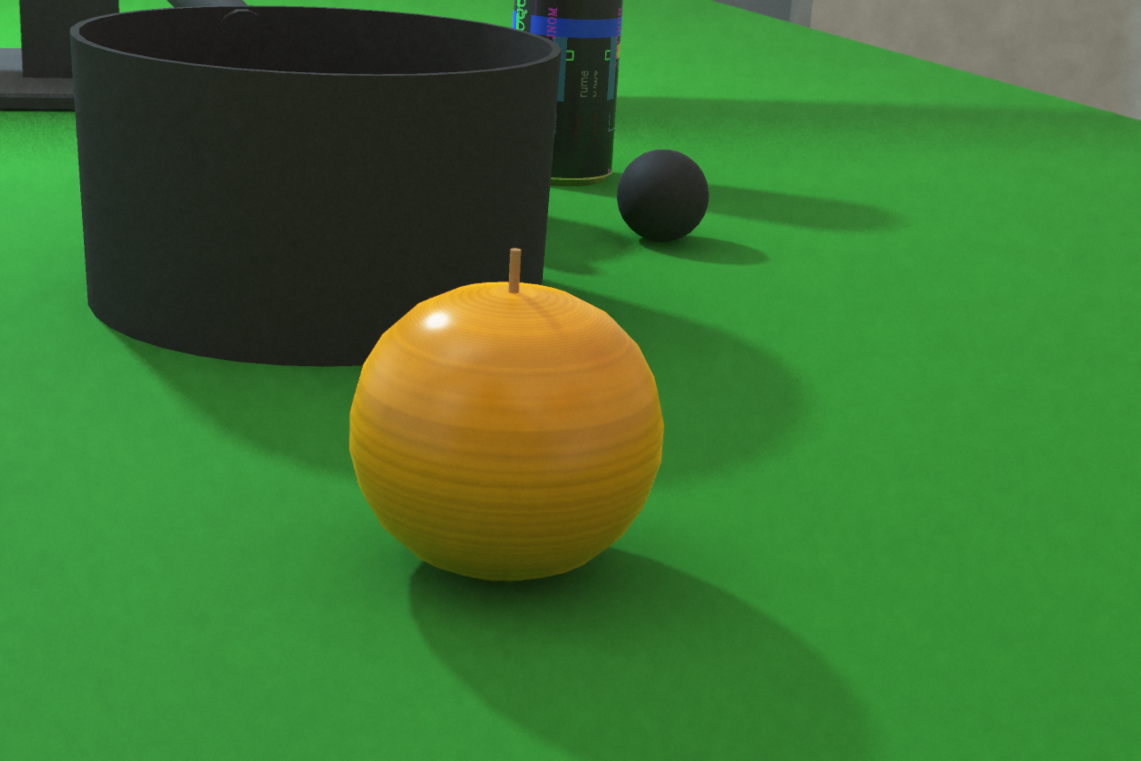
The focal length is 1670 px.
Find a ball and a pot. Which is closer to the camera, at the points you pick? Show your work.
Ball: at (662, 195), depth ≈ 70.2 cm
Pot: at (303, 171), depth ≈ 51.9 cm
Depths: 51.9 < 70.2
Answer: pot
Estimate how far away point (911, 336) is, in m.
0.613
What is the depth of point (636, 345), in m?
0.396
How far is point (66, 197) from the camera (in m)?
0.740
